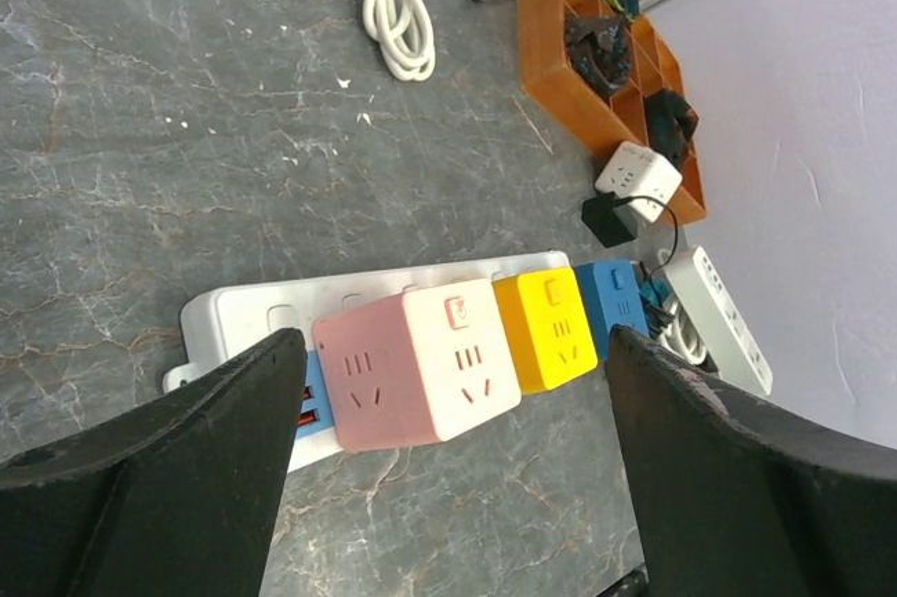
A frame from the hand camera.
**Panning which way, right or left, would be a mistake if you want the plain white strip seen at 718,315 centred in the shot?**
left

**In a depth image where larger numbers mean farther from the camera, which would have the larger value, the plain white strip seen at 718,315 or the long white strip seen at 238,317?**
the plain white strip

**Which side edge of the image is the plain white strip seen at 718,315 not close to, right or left?**
left

**First claim: the plain white strip seen at 718,315 is nearer the camera than the long white strip seen at 238,317. Second claim: the long white strip seen at 238,317 is nearer the camera than the plain white strip seen at 718,315. Which is true, the second claim or the first claim?**
the second claim

**Seen from the camera, does reaching the pink cube seen at 420,363 from its right put the hand between the long white strip seen at 238,317 and the pink cube seen at 420,363?**
no

**To guide a person at the camera from the long white strip seen at 238,317 to the pink cube seen at 420,363, do I say go right or left?**
right

